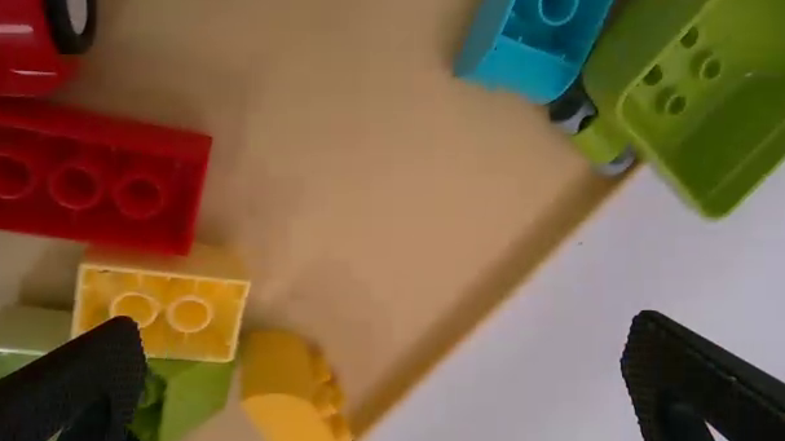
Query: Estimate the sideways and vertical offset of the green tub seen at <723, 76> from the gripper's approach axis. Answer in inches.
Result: It's 4.5 inches right and 0.9 inches up in the gripper's frame.
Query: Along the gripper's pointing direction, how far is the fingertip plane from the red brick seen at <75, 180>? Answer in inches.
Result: The red brick seen at <75, 180>: 2.1 inches.
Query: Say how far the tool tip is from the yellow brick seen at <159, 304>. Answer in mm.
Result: I estimate 96 millimeters.
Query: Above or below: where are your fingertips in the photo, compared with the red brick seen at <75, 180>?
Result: The fingertips appear below the red brick seen at <75, 180> in the photo.
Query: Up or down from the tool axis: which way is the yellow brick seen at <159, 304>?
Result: You'd move down.
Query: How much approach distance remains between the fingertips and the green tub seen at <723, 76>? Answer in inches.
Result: Estimated 3.7 inches.
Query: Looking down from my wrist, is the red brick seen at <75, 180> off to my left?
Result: Yep
